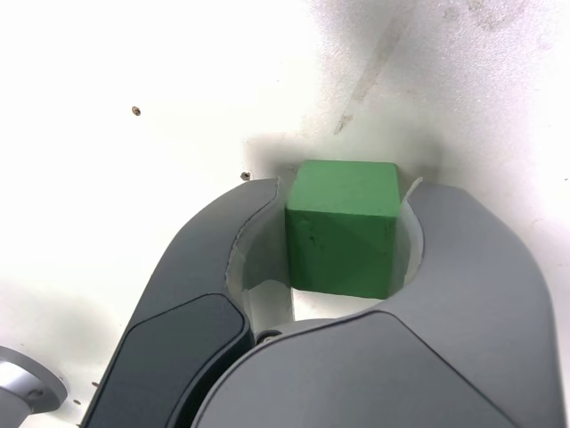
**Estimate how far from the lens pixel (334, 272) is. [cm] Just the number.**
12.5

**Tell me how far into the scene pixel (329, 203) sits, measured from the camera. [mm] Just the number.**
118

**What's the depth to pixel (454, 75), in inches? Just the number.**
4.8

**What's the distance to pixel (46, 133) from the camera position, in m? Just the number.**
0.177

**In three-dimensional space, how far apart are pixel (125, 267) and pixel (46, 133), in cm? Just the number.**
9.1

